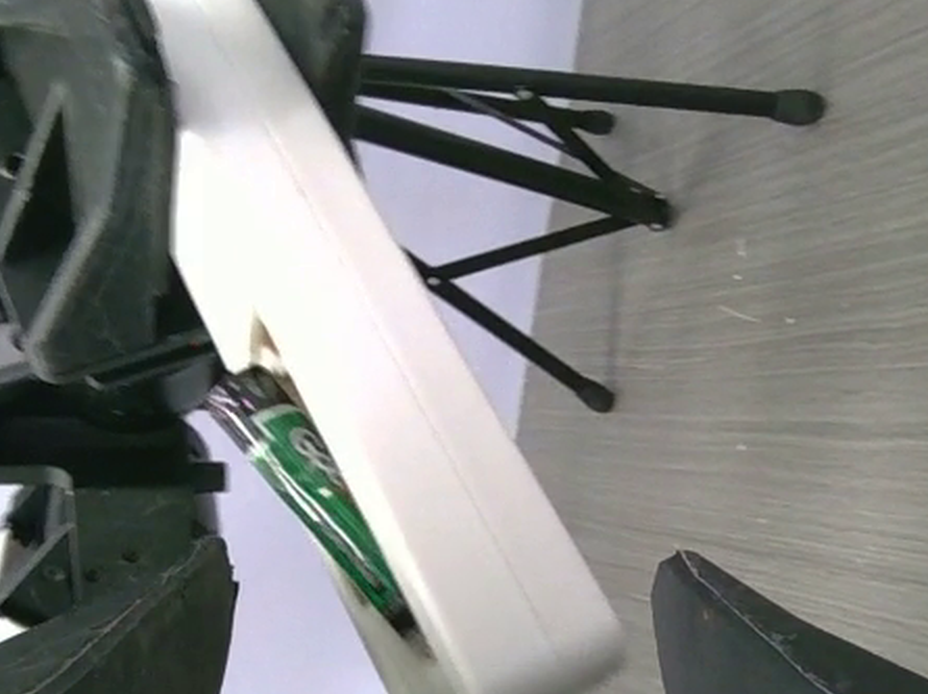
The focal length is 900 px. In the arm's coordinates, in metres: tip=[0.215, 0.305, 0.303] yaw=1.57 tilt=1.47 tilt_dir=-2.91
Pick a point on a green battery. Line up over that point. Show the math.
Green battery: at (255, 409)
Going straight down, the gripper lands: right of the picture
Offset right in the picture ≈ 0.023 m, ignoring height (the point only appears left of the landing spot because of the viewpoint)
Offset up in the picture ≈ 0.011 m
Picture right, in the arm's axes = (cos(yaw), sin(yaw)) = (cos(1.57), sin(1.57)) = (0.001, 1.000)
Picture up, in the arm's axes = (-sin(yaw), cos(yaw)) = (-1.000, 0.001)
Move = offset right × picture right + offset up × picture up = 0.023 × (0.001, 1.000) + 0.011 × (-1.000, 0.001) = (-0.011, 0.023) m
Goal = tip + move = (0.215, 0.305) + (-0.011, 0.023) = (0.204, 0.328) m
Distance to move = √((-0.011)² + 0.023²) = 0.025 m
Lined up before the move (within 0.02 m)? 0.025 ≥ 0.02, so no
